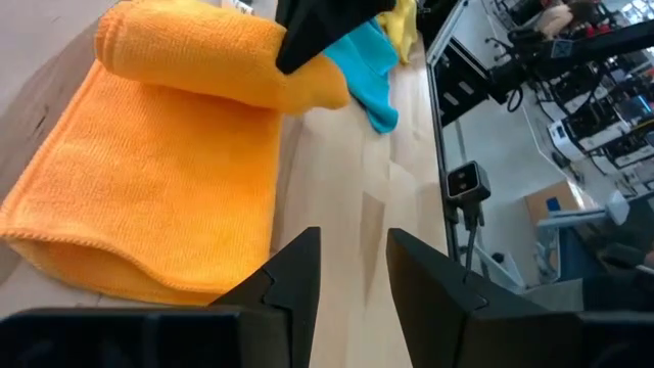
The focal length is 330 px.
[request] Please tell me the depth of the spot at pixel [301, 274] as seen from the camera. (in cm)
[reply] 7 centimetres.
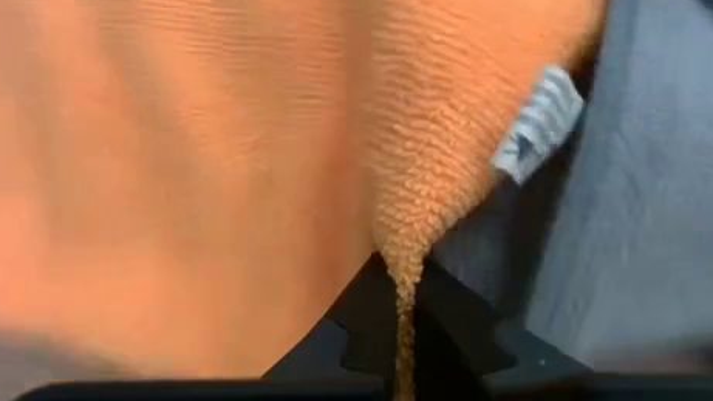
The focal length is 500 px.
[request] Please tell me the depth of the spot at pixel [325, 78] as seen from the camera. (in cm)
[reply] 14 centimetres.
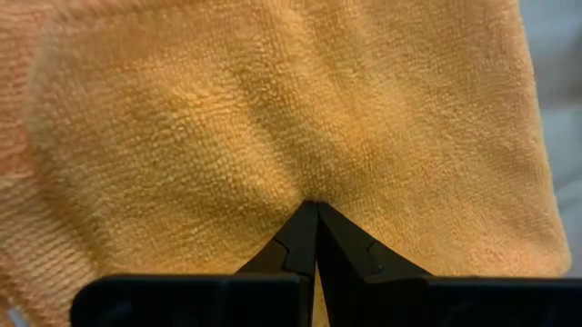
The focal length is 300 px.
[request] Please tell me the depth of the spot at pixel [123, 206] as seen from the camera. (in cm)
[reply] 9 centimetres.
